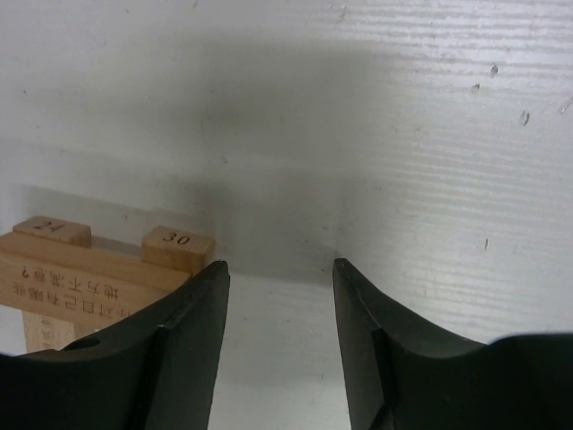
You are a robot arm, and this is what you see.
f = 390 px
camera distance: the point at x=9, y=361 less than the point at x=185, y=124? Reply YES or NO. YES
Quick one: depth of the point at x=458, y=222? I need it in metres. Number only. 0.138
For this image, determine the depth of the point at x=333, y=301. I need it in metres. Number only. 0.157
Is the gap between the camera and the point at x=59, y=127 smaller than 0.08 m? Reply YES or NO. NO
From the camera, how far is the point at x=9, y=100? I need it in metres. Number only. 0.150
